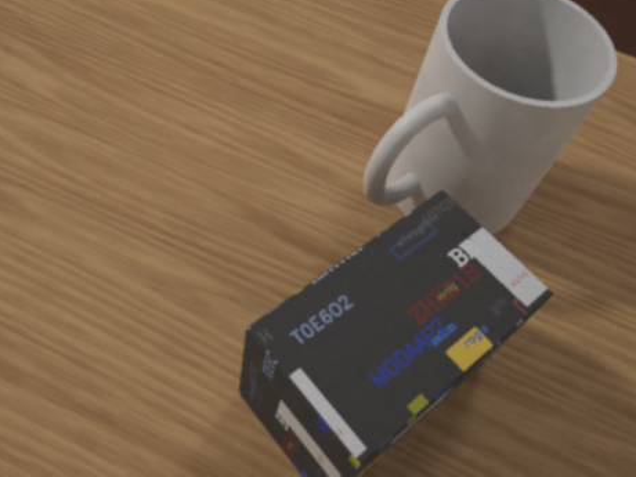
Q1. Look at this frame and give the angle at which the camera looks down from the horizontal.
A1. Approximately 58 degrees.

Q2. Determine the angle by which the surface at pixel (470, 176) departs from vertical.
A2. Approximately 0 degrees.

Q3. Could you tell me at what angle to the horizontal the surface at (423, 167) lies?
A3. Approximately 90 degrees.

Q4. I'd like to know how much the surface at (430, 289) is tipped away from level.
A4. Approximately 0 degrees.

